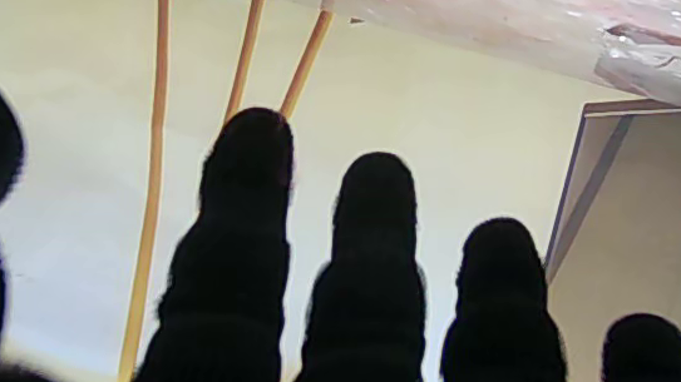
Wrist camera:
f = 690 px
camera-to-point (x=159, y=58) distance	64 centimetres
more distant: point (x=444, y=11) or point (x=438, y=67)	point (x=438, y=67)
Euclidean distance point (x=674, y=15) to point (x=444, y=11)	17 centimetres
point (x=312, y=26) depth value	62 centimetres
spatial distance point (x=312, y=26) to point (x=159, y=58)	15 centimetres
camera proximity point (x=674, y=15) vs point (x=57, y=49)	point (x=674, y=15)
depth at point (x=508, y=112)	58 centimetres
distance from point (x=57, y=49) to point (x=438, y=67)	37 centimetres
